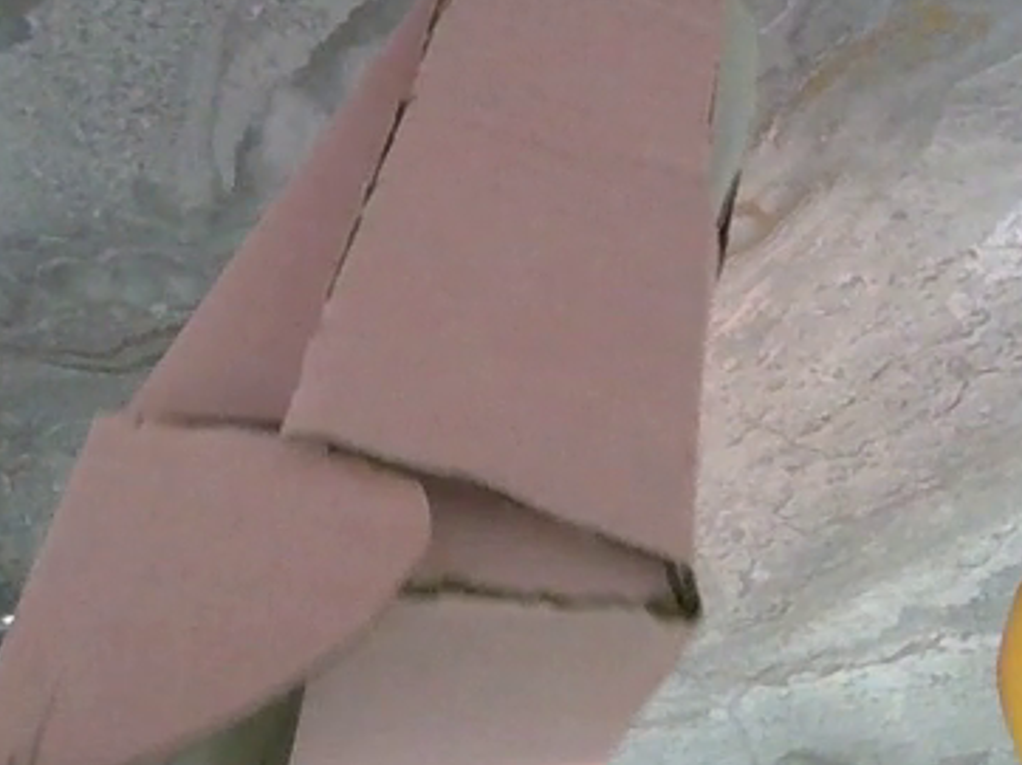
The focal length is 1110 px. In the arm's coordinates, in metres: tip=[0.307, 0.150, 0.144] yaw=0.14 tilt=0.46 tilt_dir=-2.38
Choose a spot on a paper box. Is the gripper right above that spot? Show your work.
Paper box: at (396, 486)
Where the gripper would land: (465, 638)
Gap right in the picture ≈ -0.005 m
Gap up in the picture ≈ 0.018 m
Picture right, in the arm's axes = (cos(yaw), sin(yaw)) = (cos(0.14), sin(0.14)) = (0.990, 0.140)
Picture up, in the arm's axes = (-sin(yaw), cos(yaw)) = (-0.140, 0.990)
Move = gap right × picture right + gap up × picture up = -0.005 × (0.990, 0.140) + 0.018 × (-0.140, 0.990) = (-0.007, 0.017) m
Target = tip + move = (0.307, 0.150) + (-0.007, 0.017) = (0.300, 0.167) m
Distance to move = √((-0.007)² + 0.017²) = 0.018 m
Lined up (within 0.02 m)? 0.018 < 0.02, so yes
